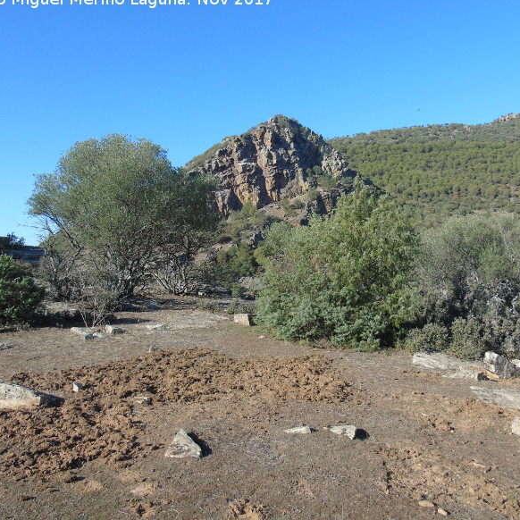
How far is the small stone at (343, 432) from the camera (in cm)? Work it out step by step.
Edges: (324, 428), (355, 438)
Physical size ≈ 37.1 cm
Apparent size = √((355 - 324)² + (438 - 428)²) = 33 px
Focal length ≈ 440 px
Distance = focal length · physical size / apparent size = 440 · 37.1 / 33 = 494.7 cm
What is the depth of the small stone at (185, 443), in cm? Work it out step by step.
Edges: (164, 452), (202, 452)
Physical size ≈ 37.6 cm
Apparent size = 202 - 164 = 38 px
Distance = focal length · physical size / apparent size = 440 · 37.6 / 38 = 435.4 cm
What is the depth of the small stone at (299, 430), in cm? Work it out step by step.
Edges: (284, 430), (312, 430)
Physical size ≈ 32.2 cm
Apparent size = 312 - 284 = 28 px
Distance = focal length · physical size / apparent size = 440 · 32.2 / 28 = 506.0 cm
